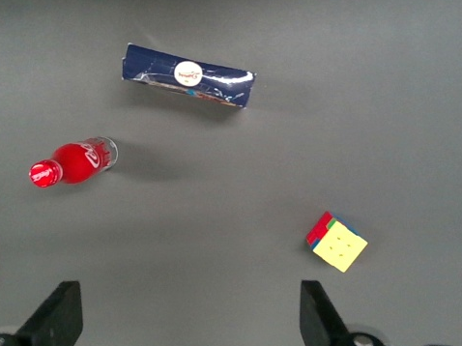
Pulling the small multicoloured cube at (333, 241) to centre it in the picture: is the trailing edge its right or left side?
right
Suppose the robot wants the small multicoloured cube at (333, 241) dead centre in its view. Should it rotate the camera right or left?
right
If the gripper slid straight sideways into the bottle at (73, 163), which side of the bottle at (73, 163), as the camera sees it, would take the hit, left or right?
right
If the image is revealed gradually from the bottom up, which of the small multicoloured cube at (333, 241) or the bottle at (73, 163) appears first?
the small multicoloured cube
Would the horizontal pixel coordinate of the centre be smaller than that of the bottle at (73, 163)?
no
